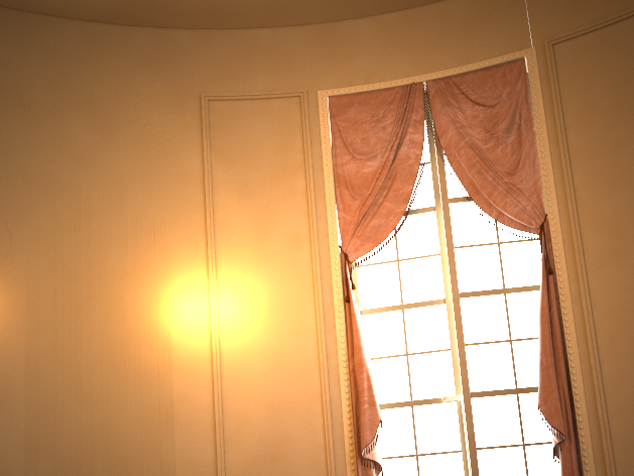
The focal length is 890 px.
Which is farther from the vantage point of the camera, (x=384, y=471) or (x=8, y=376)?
(x=384, y=471)

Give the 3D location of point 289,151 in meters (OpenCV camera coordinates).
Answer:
(-0.18, -0.56, 5.89)

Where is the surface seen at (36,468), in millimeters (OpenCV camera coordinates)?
(-1569, 1289, 4972)

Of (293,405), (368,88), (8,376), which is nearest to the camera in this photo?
(8,376)

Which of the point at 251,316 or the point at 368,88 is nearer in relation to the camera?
the point at 251,316

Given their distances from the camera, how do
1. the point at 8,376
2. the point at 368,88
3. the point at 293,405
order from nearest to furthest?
the point at 8,376 → the point at 293,405 → the point at 368,88

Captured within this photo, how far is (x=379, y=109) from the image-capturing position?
588 centimetres

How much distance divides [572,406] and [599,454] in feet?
1.03

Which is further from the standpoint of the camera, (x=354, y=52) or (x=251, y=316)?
(x=354, y=52)

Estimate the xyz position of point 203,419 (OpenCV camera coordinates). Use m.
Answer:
(-0.68, 1.09, 5.34)

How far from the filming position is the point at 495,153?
18.4 ft

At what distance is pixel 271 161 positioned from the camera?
19.3 feet

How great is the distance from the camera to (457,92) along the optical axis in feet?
19.0

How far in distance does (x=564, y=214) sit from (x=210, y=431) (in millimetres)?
2477

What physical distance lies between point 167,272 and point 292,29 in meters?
1.89

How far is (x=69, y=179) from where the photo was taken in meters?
5.56

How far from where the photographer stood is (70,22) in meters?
5.88

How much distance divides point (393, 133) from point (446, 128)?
0.34m

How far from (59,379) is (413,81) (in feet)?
9.51

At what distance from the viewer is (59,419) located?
5.11 meters

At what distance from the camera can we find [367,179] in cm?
574

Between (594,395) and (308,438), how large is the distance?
1.69m

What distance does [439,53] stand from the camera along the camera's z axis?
5.89 metres
